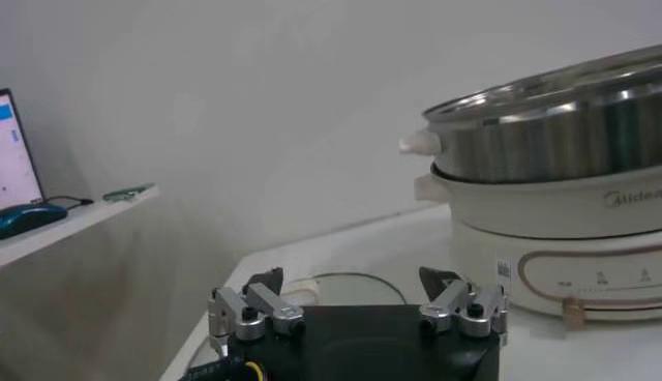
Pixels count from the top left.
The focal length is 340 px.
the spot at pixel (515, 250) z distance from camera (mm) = 327
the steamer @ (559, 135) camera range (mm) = 270
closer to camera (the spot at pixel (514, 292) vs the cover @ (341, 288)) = spot at pixel (514, 292)
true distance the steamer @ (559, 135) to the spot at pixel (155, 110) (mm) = 708
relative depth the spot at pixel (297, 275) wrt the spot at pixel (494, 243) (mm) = 246
